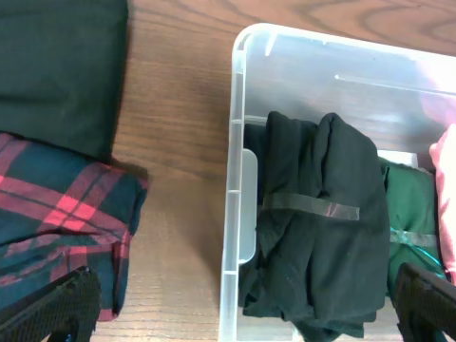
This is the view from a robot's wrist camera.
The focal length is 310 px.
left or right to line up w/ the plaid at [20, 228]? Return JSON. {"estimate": "left"}
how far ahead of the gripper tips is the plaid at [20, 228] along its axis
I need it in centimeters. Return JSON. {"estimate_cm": 12.9}
